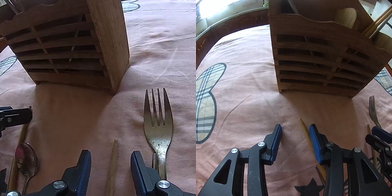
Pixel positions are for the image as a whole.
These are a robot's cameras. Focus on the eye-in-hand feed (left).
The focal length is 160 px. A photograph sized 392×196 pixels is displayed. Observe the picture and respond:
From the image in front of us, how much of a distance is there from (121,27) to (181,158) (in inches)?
5.77

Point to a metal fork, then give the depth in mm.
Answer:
[158,122], 139 mm

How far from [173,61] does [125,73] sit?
0.07 m

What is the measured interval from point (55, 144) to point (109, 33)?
12.5 centimetres

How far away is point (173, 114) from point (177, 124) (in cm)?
1.2

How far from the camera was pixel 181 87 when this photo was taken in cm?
16.1

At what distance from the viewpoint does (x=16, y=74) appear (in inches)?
11.64

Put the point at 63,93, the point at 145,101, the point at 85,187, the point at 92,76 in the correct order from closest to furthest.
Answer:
the point at 85,187
the point at 145,101
the point at 92,76
the point at 63,93

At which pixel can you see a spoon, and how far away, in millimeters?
[26, 161], 139 millimeters

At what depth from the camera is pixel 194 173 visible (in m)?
0.10

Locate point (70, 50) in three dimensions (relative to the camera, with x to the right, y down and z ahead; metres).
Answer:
(-0.029, -0.050, 0.159)

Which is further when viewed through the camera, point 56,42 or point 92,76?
point 92,76

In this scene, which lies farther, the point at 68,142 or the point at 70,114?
the point at 70,114

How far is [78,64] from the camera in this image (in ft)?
0.56

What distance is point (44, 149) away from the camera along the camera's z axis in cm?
15.8

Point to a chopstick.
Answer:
(21, 140)

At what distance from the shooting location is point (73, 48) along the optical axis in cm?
15.5

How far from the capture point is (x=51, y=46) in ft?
0.54

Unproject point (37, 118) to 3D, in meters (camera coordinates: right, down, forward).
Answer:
(-0.077, 0.025, 0.191)

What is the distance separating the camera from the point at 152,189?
70 millimetres
